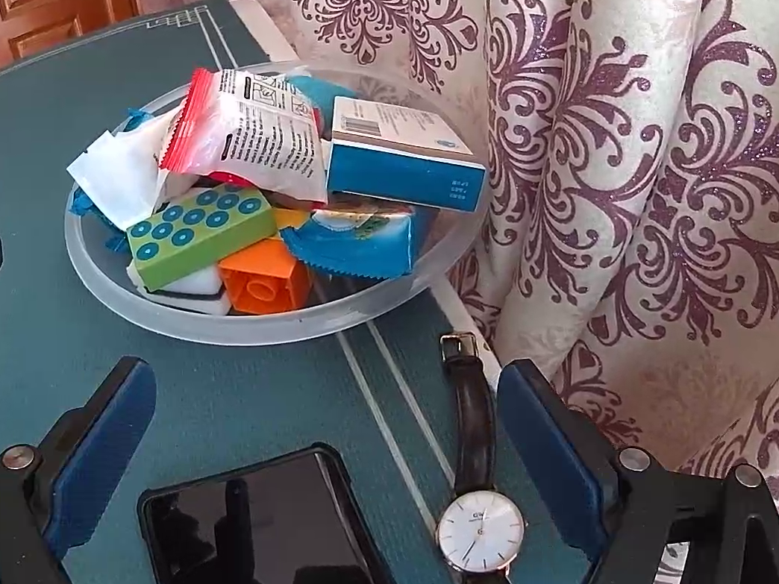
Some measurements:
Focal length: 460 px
camera range to the orange building block at 266,285 ... 18.7 centimeters
farthest of the red seal at 249,134 and the black smartphone at 279,570 ... The red seal
the blue-and-white carton at 402,157 depth estimate ... 17.0 centimeters
closer one (the green dotted building block at 201,235, the wristwatch at 480,537) ... The wristwatch
true length of the green dotted building block at 201,235 ... 6.1 centimeters
